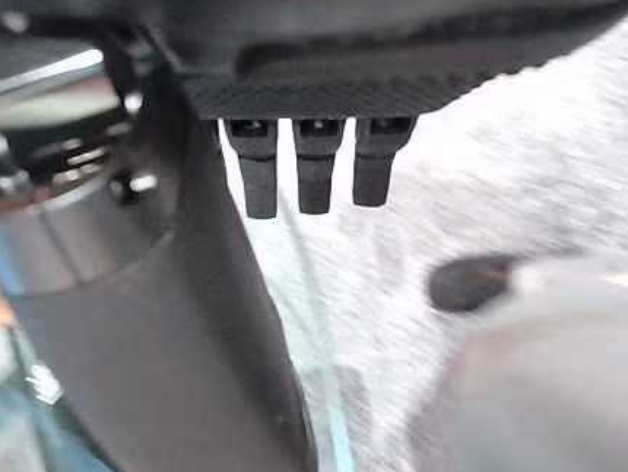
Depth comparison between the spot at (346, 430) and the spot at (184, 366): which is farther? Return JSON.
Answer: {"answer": "spot at (346, 430)"}
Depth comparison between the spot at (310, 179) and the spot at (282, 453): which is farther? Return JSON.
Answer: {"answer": "spot at (310, 179)"}
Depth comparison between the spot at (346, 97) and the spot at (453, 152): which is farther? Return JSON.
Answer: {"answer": "spot at (453, 152)"}
